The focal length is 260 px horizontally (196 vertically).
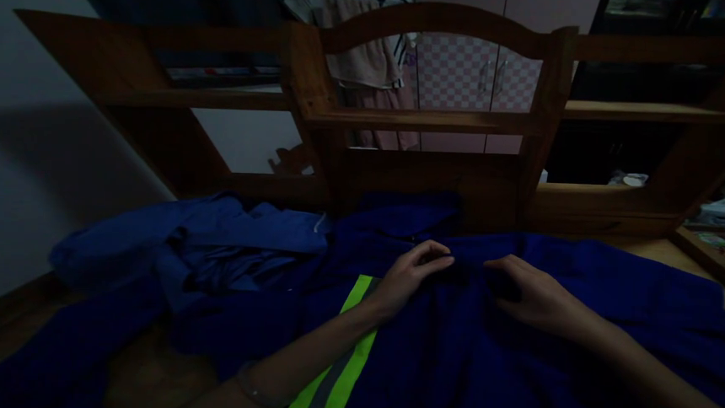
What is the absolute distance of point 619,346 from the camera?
0.592ft

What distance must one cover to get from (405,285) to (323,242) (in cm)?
20.4

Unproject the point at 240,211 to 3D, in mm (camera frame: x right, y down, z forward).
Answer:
(-171, 17, 475)

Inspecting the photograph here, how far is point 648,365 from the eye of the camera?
165 mm

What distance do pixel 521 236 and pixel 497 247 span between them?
53mm

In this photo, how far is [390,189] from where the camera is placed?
584 mm

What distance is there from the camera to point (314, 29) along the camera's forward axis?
0.432 metres

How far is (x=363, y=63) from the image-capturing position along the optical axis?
3.727 feet

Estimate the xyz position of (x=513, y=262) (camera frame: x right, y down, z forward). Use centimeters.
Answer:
(17.3, 9.2, 27.0)

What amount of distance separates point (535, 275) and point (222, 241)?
413 mm

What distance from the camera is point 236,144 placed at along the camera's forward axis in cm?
118.9

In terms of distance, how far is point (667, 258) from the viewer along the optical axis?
11.93 inches

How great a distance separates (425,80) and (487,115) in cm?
123.6

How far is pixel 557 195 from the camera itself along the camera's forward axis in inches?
15.67

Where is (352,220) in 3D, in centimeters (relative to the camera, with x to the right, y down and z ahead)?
(-1.1, 3.6, 45.3)

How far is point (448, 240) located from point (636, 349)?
0.263 meters

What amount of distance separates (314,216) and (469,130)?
1.027ft

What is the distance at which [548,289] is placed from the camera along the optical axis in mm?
227
